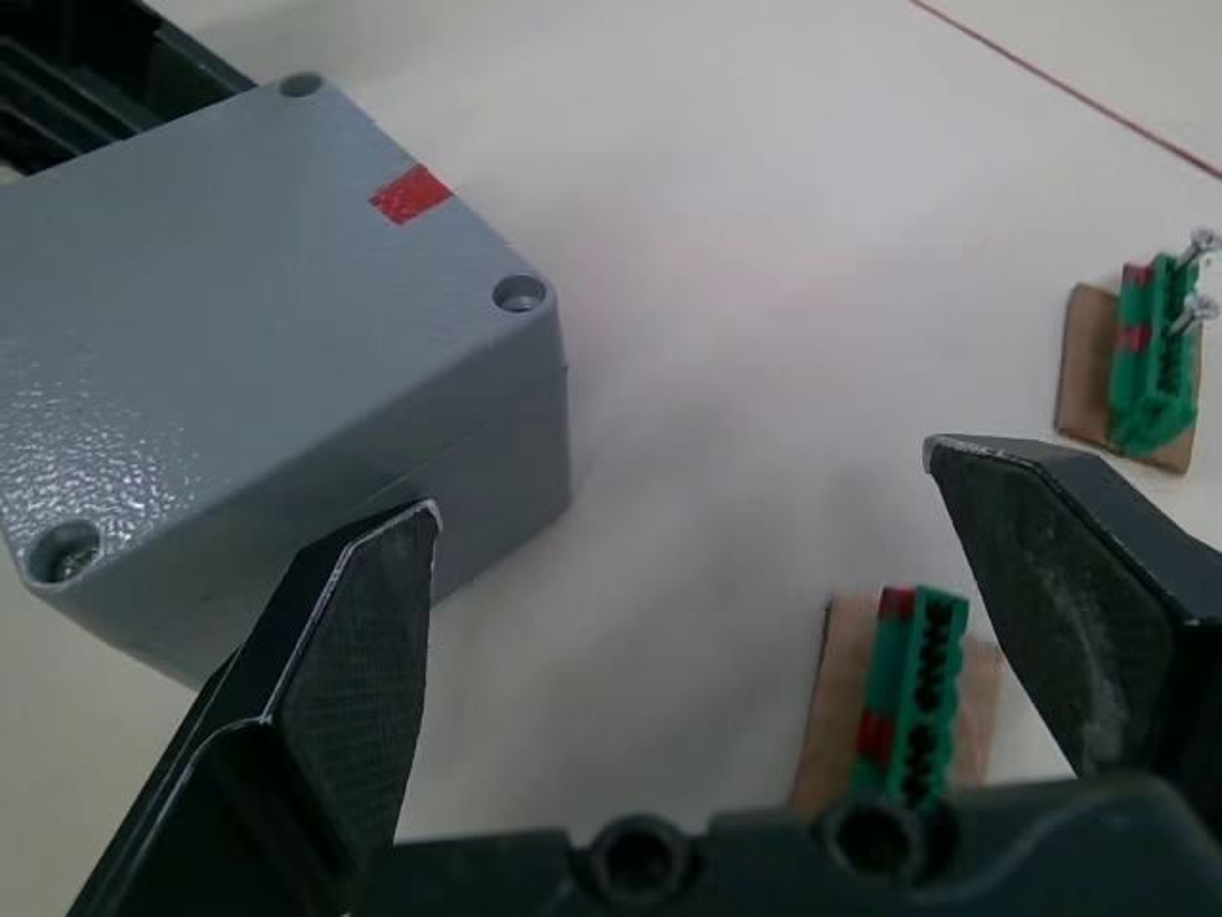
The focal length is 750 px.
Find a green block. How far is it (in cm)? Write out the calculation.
Position in the image: (905, 755)
Edge pixels: (868, 689), (957, 703)
Span in the image = √((957 − 868)² + (703 − 689)²) = 90 px
Physical span ≈ 1.3 cm
Depth = focal length × physical span / span in the image = 750 × 1.3 / 90 = 10.8 cm
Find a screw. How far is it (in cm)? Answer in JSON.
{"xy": [1207, 239], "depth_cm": 16.2}
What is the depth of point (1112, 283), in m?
0.179
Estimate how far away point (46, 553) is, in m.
0.076
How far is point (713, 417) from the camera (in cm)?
15.4
